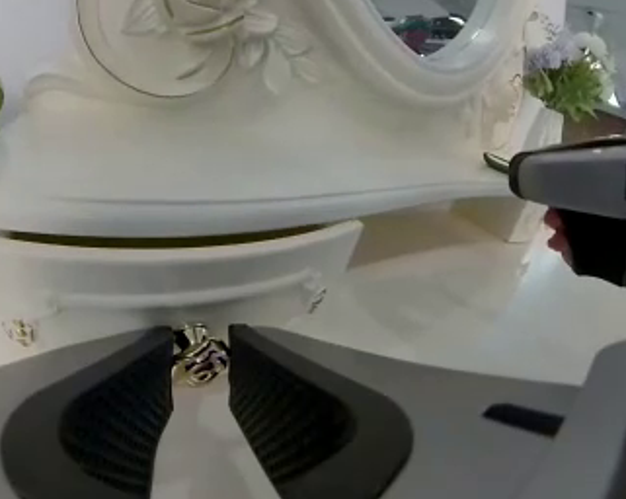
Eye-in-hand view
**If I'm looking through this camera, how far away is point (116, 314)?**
9 centimetres

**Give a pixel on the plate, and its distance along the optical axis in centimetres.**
No plate in this image

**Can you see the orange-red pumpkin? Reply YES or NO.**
NO

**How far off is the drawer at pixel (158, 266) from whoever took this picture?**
9 centimetres

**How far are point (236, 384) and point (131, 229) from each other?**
7 centimetres

